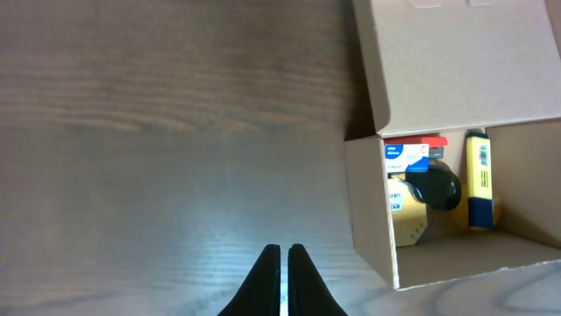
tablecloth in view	No
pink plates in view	No
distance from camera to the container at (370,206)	277 mm
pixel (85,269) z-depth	310 mm
